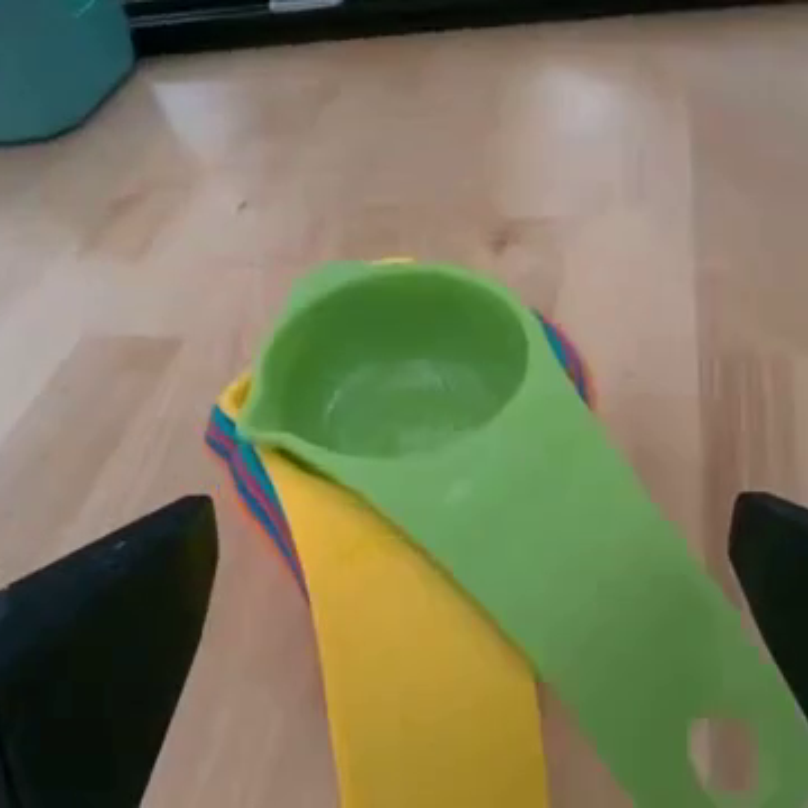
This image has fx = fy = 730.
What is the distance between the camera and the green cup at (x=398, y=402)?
Approximately 17.3 centimeters.
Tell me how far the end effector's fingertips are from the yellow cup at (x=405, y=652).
Approximately 2.3 centimeters.
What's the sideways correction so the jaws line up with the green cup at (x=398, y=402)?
1.2 centimeters left.
